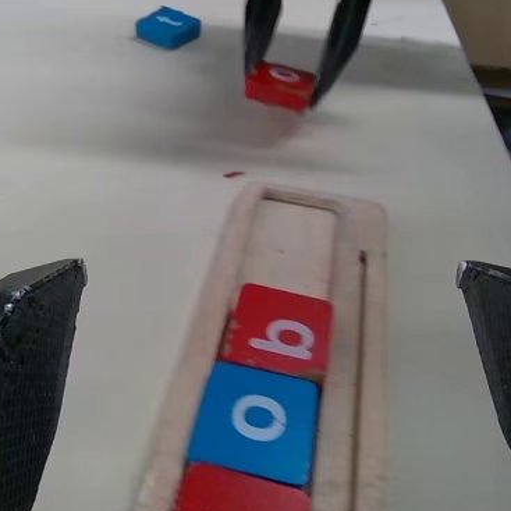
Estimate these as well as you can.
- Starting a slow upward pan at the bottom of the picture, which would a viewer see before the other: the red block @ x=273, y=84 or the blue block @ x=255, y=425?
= the blue block
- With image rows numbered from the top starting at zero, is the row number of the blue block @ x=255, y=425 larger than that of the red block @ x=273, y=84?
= yes
